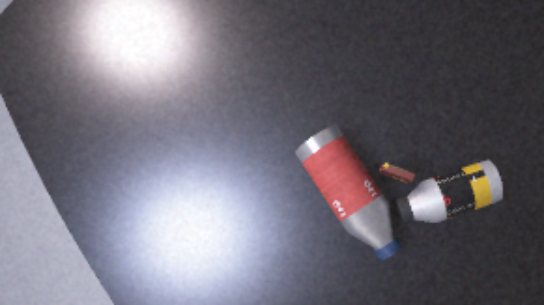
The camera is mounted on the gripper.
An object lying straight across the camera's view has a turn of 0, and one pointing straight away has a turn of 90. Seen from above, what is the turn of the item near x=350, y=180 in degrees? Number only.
57
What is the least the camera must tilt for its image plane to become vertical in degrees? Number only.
79
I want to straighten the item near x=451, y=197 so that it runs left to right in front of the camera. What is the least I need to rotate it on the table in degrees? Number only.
18
